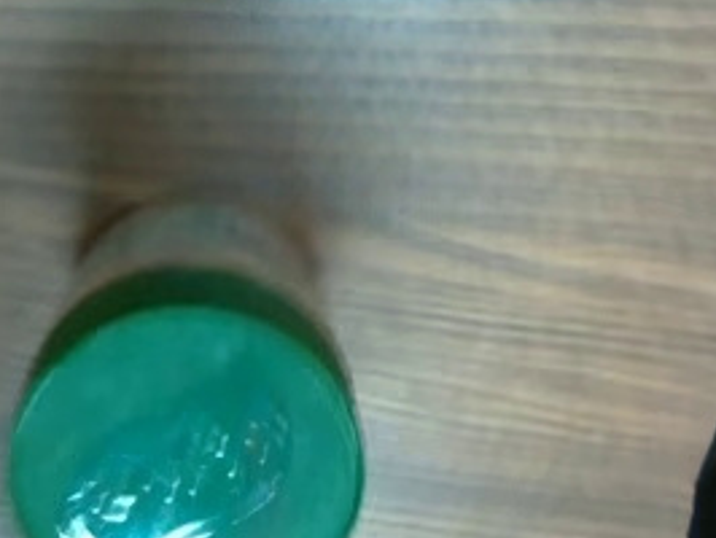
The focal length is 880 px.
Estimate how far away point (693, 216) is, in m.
0.241
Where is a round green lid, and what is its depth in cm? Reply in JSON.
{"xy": [189, 461], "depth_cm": 15.7}
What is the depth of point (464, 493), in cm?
25.5
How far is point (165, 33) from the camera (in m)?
0.224
